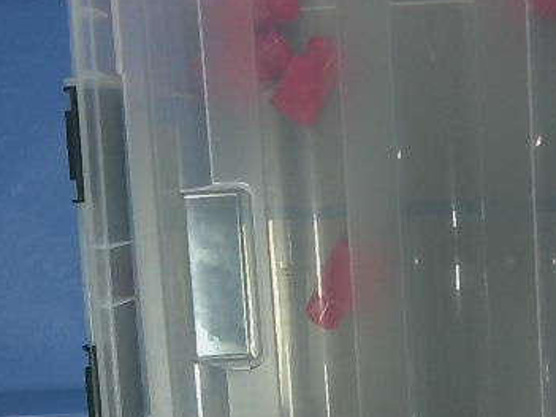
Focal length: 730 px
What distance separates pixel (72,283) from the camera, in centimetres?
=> 52.4
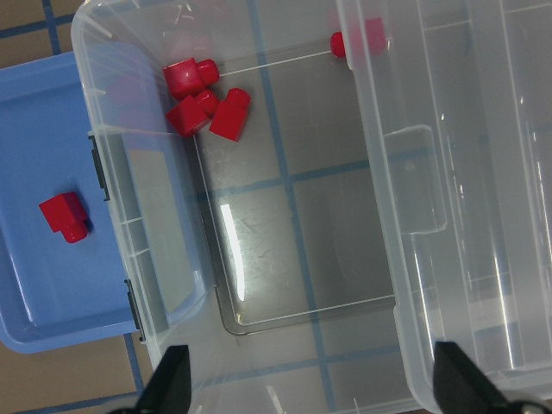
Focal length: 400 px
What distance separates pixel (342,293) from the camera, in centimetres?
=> 49.4
